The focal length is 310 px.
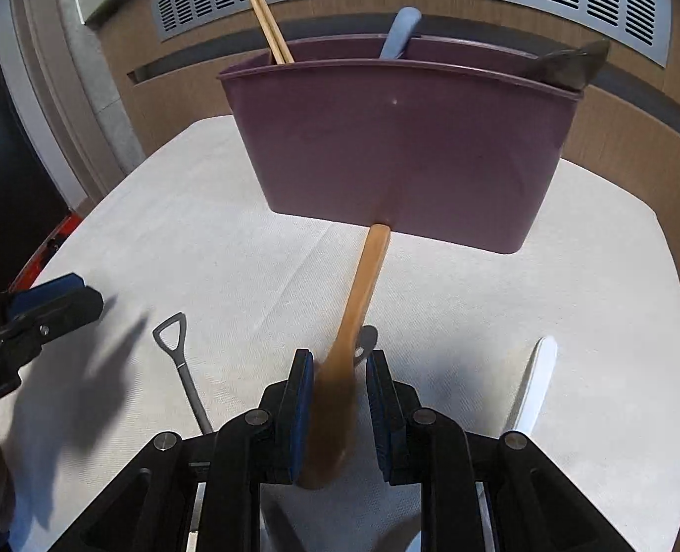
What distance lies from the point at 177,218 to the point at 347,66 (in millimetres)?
185

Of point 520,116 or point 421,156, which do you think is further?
point 421,156

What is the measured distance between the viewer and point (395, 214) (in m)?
0.17

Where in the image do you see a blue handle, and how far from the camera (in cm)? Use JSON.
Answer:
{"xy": [400, 34], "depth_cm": 14.1}

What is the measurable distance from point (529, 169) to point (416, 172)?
2.26 inches

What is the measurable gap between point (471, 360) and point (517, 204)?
8.2cm

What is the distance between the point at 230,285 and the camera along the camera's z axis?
0.17m

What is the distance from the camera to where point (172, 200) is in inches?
9.61

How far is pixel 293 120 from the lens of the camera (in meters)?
0.14

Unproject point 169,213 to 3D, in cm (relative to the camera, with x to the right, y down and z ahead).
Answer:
(-14.8, -5.5, 23.1)

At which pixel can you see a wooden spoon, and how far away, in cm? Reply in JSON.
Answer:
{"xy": [365, 282], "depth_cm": 15.9}

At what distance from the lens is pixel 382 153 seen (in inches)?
5.62

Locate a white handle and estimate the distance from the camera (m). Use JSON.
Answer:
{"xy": [536, 386], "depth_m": 0.115}

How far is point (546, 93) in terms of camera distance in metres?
0.09

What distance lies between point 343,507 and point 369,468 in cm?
2.0

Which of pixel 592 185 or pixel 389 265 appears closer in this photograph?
pixel 389 265

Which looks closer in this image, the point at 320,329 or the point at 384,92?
the point at 384,92

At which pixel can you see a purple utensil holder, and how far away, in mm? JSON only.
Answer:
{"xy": [405, 143], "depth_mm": 133}

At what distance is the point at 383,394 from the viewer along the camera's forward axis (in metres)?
0.09

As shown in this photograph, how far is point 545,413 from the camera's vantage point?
106mm

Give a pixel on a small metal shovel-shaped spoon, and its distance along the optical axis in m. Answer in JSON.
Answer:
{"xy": [177, 356], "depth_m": 0.147}

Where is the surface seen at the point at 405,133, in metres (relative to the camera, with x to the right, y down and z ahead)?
(0.030, -0.066, 0.129)
